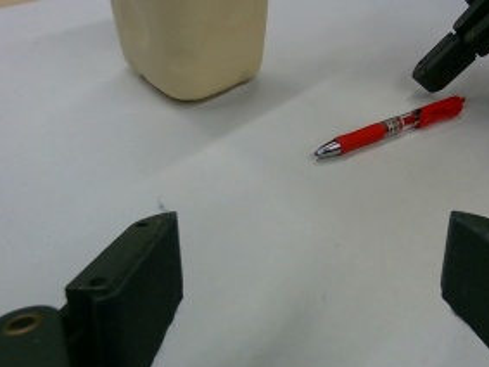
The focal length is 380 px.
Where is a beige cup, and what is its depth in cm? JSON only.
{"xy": [190, 38], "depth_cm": 22.3}
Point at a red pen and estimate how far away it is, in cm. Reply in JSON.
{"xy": [439, 111], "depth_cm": 28.1}
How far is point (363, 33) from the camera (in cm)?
37.9
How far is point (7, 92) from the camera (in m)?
0.25
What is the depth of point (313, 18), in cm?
39.1
